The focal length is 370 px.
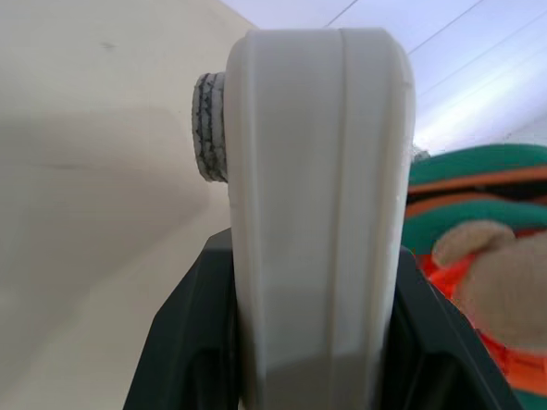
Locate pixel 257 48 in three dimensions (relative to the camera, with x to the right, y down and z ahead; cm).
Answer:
(-0.3, -2.6, 6.1)

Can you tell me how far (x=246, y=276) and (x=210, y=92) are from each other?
0.113 feet

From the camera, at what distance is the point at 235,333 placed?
6.3 cm

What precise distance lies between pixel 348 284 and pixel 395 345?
0.014 meters

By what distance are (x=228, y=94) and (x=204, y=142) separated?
0.41 inches

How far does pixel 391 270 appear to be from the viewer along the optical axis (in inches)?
2.38

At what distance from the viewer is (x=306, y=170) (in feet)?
0.196

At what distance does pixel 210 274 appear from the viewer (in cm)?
6.9

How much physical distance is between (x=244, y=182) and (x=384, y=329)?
3.4 cm

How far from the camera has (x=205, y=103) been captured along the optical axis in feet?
0.221

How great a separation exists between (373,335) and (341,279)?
12 mm

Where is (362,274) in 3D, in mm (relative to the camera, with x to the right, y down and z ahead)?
(14, 11, 59)

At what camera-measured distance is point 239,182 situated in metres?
0.061

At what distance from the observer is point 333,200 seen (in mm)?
60

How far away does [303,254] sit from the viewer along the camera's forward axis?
2.34 inches

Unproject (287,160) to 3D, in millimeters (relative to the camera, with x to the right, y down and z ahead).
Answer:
(2, -7, 60)

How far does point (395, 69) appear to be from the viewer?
60 millimetres
